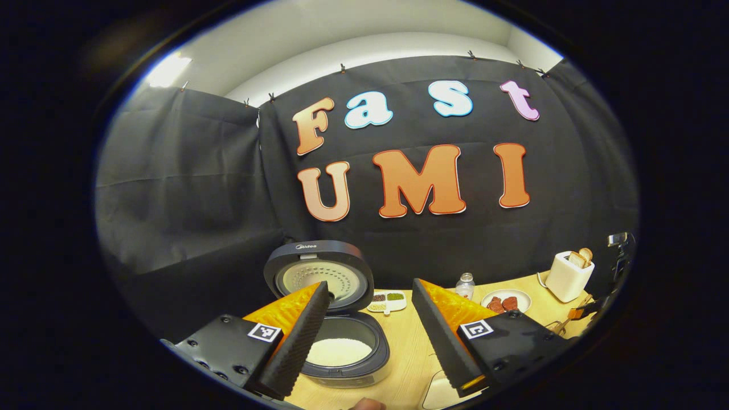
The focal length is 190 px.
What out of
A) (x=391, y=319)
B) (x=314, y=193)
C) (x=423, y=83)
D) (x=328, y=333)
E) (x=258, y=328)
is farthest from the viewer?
(x=314, y=193)

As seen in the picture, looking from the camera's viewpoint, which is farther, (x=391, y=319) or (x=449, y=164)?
(x=449, y=164)

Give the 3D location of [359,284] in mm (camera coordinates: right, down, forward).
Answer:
(-14, 202, 377)

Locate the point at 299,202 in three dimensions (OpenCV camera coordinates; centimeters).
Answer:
(-38.1, -2.2, 100.5)

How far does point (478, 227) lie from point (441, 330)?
679 millimetres

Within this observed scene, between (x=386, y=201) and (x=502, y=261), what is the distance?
1.915 feet

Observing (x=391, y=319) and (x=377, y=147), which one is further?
(x=377, y=147)

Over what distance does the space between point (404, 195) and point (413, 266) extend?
0.364 metres

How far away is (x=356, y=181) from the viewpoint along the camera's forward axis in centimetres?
81.5

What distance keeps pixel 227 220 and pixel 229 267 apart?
0.262m

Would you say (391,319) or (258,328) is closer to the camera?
(258,328)

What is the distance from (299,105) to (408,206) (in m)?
0.915

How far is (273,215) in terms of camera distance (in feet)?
3.288

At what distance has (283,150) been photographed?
98.3cm

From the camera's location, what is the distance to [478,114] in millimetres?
557

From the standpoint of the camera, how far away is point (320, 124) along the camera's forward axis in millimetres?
853

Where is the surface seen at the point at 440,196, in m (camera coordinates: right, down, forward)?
(0.295, -0.043, 0.676)

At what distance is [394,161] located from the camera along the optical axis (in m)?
0.730

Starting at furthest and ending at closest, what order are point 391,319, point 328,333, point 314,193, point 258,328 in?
point 314,193 → point 391,319 → point 328,333 → point 258,328

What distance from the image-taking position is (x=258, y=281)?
0.758 meters

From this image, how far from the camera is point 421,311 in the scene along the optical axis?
4.42 inches

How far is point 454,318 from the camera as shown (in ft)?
0.260

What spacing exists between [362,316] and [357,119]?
880 millimetres
